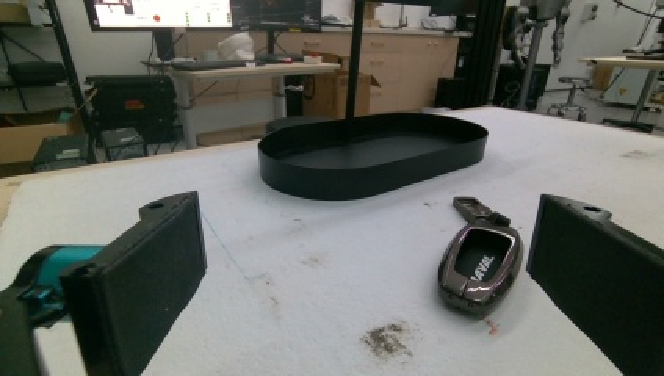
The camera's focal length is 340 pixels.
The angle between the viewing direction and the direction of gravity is 66°.
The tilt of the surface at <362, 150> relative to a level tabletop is 1°.
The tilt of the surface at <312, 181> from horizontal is 88°.
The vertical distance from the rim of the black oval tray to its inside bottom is 2.9 cm.
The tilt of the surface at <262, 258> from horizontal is 0°.
